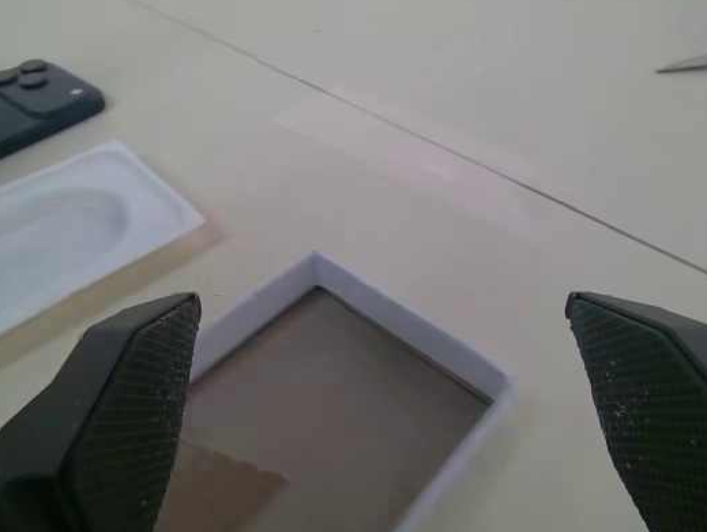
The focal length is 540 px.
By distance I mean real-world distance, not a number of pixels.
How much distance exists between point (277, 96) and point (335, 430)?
0.240 meters

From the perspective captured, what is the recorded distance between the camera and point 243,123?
12.83 inches

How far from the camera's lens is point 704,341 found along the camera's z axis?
74 millimetres

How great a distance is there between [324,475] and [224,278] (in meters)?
0.099

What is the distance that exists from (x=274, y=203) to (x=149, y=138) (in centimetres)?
10.5

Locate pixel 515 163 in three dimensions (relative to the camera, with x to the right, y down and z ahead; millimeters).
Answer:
(88, -56, 295)

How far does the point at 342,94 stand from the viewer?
35.0 centimetres

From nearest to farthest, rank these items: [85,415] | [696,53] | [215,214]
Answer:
[85,415], [215,214], [696,53]

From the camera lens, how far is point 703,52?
38.3cm

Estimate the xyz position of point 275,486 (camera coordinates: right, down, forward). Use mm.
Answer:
(-25, 70, 168)

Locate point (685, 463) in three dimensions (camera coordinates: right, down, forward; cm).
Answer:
(4.3, 2.5, 7.0)

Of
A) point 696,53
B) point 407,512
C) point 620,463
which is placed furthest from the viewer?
point 696,53

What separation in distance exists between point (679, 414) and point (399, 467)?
0.114 m

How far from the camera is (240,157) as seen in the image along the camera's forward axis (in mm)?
299

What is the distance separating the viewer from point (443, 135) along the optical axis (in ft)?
1.035

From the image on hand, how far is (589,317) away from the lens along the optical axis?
3.81 inches

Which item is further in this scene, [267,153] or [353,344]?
[267,153]

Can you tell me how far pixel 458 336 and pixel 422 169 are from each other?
11.3 centimetres

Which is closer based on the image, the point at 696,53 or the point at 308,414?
the point at 308,414

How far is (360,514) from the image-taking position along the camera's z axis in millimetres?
161

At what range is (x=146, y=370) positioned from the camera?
0.244 feet

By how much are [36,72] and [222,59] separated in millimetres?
123

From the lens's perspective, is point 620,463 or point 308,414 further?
point 308,414
